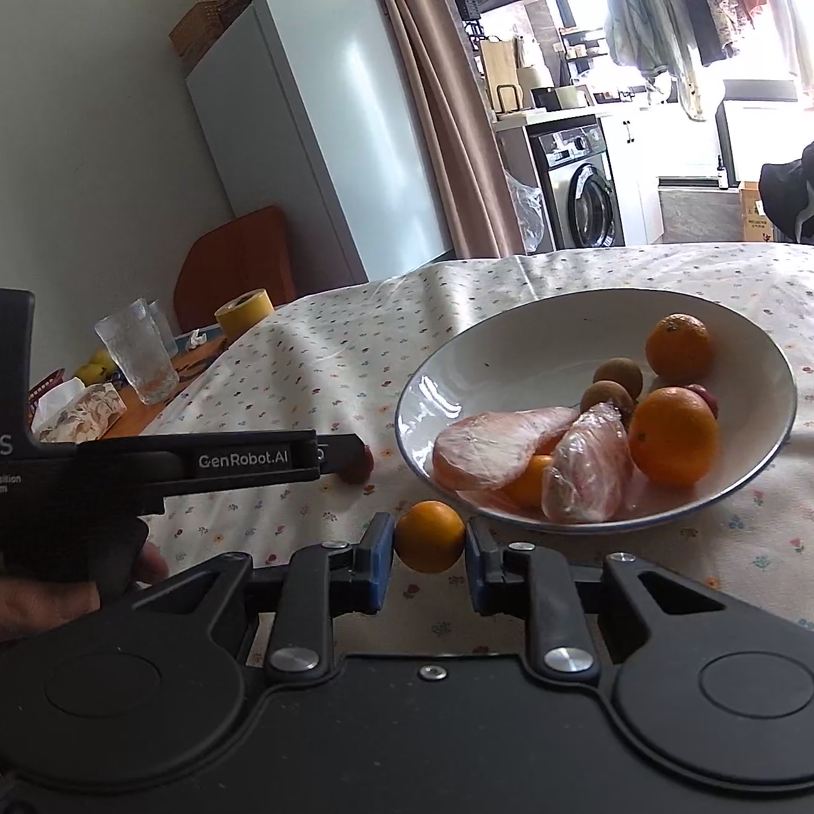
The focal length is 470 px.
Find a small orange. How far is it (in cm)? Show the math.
Pixel: (430, 545)
Edges: (429, 501), (429, 573)
Size in the image = 573 - 501 = 72 px
Physical size: about 2.0 cm
Distance = focal length * physical size / size in the image = 470 * 2.0 / 72 = 13.1 cm
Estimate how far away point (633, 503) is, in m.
0.18
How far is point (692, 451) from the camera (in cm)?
16.6
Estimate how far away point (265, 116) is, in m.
0.94
